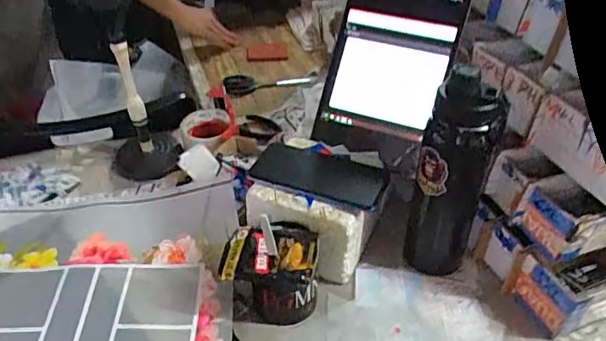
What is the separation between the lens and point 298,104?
38.33 inches

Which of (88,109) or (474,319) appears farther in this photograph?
(88,109)

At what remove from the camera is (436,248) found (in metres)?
0.678

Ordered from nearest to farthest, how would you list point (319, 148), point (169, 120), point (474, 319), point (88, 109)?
point (474, 319), point (319, 148), point (169, 120), point (88, 109)

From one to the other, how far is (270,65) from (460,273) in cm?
78.2

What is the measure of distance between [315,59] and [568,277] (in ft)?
2.451

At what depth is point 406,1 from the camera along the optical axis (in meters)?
0.849

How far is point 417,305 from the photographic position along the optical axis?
65.7 cm

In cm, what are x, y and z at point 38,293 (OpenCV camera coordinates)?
(-32.0, 14.8, 64.5)

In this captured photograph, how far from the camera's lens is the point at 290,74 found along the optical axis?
116.9 cm

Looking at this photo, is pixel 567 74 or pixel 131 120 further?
pixel 131 120

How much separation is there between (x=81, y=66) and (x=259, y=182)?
0.653m

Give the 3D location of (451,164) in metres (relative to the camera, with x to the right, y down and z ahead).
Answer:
(0.167, -0.007, 0.601)

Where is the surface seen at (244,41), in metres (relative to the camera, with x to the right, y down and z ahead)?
(-0.143, -0.317, 1.308)

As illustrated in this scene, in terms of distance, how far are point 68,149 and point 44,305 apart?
387mm

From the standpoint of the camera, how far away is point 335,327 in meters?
0.636

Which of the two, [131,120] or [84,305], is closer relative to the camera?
[84,305]

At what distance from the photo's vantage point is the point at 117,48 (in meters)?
0.757

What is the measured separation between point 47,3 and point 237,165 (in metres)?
1.181

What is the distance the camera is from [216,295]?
2.111 ft

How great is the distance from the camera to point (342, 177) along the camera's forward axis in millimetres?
734

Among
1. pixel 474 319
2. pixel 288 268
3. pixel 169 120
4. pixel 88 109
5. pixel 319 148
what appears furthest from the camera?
pixel 88 109

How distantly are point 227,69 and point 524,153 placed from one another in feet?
2.636
